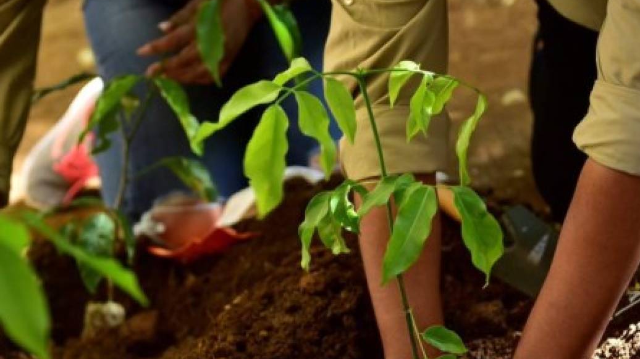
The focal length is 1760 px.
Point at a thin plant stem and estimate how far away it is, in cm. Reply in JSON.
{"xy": [400, 278], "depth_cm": 182.4}
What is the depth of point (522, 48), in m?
3.438
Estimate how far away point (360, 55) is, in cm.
203.5
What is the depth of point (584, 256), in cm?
186.5
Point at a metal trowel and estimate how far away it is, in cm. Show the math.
Position in the image: (518, 245)
Endpoints: (438, 186), (546, 272)
Size in the image = sqrt((546 - 438)^2 + (272 - 186)^2) = 138 px
Actual size ≈ 18.1 cm
Distance = focal length * actual size / size in the image = 1760 * 18.1 / 138 = 230.8 cm
